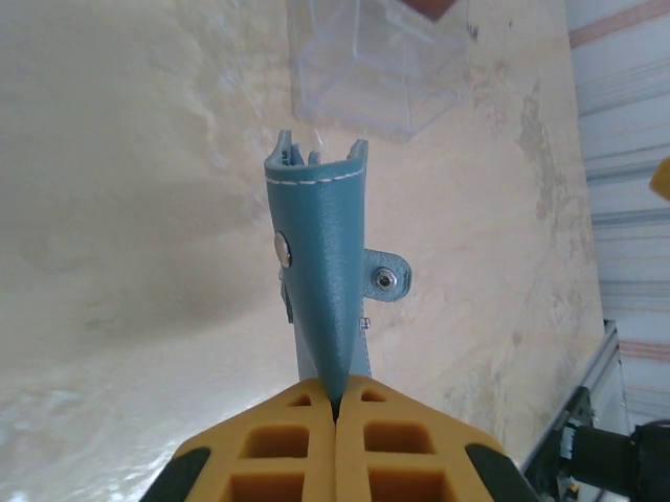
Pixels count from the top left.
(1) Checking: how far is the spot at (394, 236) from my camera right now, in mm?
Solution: Approx. 287 mm.
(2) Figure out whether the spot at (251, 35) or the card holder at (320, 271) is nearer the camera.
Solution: The card holder at (320, 271).
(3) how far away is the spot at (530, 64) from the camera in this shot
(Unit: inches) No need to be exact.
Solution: Approx. 19 in.
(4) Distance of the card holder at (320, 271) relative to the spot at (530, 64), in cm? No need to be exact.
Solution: Approx. 53 cm.
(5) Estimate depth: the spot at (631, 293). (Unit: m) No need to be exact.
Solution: Approx. 0.67 m.
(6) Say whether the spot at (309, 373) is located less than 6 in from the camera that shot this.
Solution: Yes.
